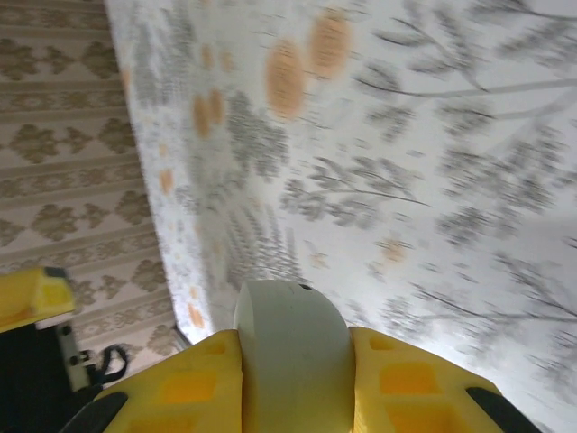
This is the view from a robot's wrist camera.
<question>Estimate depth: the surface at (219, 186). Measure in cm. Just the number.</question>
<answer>31.8</answer>
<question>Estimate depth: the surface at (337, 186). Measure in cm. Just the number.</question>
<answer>17.7</answer>
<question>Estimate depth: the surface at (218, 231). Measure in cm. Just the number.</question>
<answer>34.8</answer>
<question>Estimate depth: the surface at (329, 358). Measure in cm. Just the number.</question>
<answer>7.6</answer>
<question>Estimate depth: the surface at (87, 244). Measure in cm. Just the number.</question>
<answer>65.9</answer>
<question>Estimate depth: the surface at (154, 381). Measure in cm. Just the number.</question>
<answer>6.7</answer>
